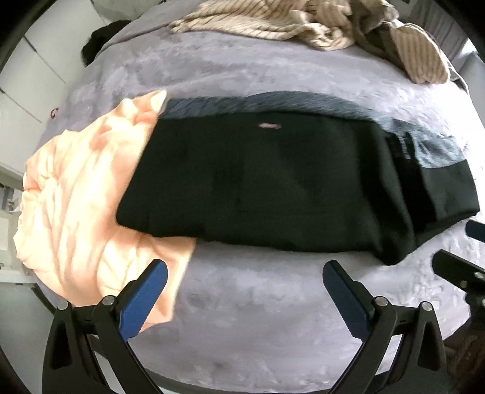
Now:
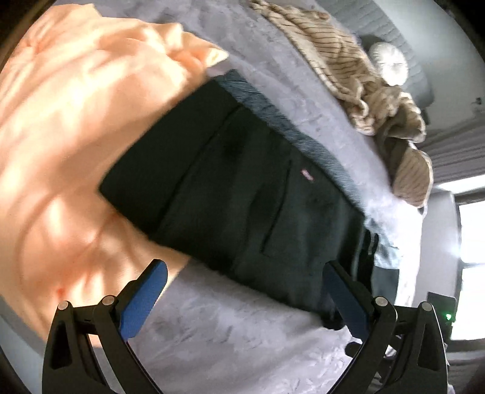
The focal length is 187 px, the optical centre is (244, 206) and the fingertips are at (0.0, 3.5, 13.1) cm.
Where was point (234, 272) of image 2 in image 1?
[215, 236]
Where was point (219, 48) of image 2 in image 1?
[160, 89]
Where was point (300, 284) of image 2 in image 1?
[310, 225]
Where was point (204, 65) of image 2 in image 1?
[153, 111]
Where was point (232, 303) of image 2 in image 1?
[249, 265]
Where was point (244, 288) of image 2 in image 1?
[249, 248]
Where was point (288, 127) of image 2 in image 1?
[229, 103]
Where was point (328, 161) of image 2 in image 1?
[285, 100]
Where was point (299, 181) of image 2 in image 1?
[259, 135]
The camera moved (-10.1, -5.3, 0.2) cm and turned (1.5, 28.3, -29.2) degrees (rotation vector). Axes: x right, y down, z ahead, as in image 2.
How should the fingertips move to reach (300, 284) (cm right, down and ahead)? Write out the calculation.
In image 1: (310, 225)
Lens distortion: small
Without the rotation = (310, 225) rotated by (-1.5, -28.3, 29.2) degrees = (200, 235)
Parallax in x = 200 - 300 = -100 px
Pixels from centre = 200 - 244 = -44 px
Depth = (focal length * move right - pixels from centre * move ahead) / parallax = (187 * (-10.1) - (-44) * 0.2) / (-100) = (-1888.7 - (-8.8)) / (-100) = -1879.9 / (-100) = 18.8 cm
Right of the camera: about 6.2 cm
Down from the camera: about 8.6 cm
Offset = (right, down, depth) - fingertips = (6.2, 8.6, 18.8) - (0.0, 3.5, 13.1) = (6.2, 5.1, 5.7) cm
If I closed now, would that point be between the fingertips? no
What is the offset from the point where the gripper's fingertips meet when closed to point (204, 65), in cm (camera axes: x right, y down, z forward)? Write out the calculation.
In image 1: (153, 111)
Lens distortion: large, but it has little effect on this depth
Without the rotation = (153, 111) rotated by (-1.5, -28.3, 29.2) degrees = (94, 11)
Parallax in x = 94 - 204 = -110 px
Pixels from centre = 94 - 244 = -150 px
Depth = (focal length * move right - pixels from centre * move ahead) / parallax = (187 * (-10.1) - (-150) * 0.2) / (-110) = (-1888.7 - (-30)) / (-110) = -1858.7 / (-110) = 16.9 cm
Right of the camera: about -4.7 cm
Down from the camera: about -16.6 cm
Offset = (right, down, depth) - fingertips = (-4.7, -16.6, 16.9) - (0.0, 3.5, 13.1) = (-4.7, -20.1, 3.8) cm
If I closed now, would that point be between the fingertips? no
